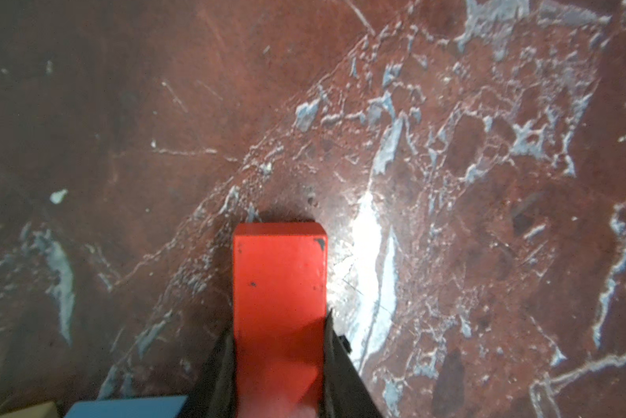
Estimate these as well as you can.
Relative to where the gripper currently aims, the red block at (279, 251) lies 0.0 centimeters to the right and 3.6 centimeters up.
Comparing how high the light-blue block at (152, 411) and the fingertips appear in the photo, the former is lower.
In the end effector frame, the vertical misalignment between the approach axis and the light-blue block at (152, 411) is 1.8 centimeters down.
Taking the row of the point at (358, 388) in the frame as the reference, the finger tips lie above it.
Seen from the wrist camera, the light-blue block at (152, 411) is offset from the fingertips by 4.3 centimeters to the left.
